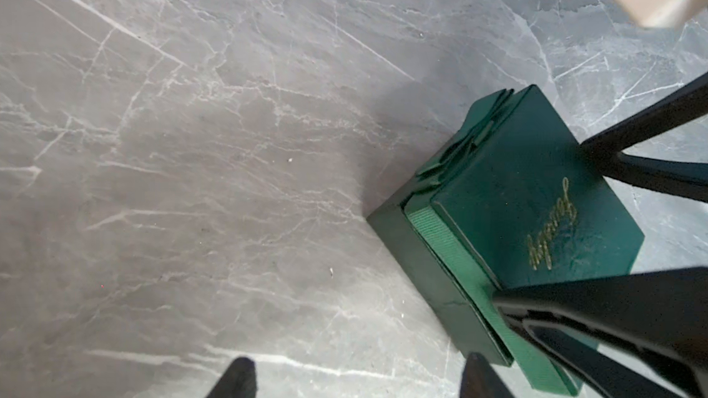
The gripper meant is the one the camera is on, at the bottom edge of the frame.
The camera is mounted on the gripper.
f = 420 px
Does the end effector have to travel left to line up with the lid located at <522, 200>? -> No.
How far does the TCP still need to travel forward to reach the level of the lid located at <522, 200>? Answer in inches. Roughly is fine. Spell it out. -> Three inches.
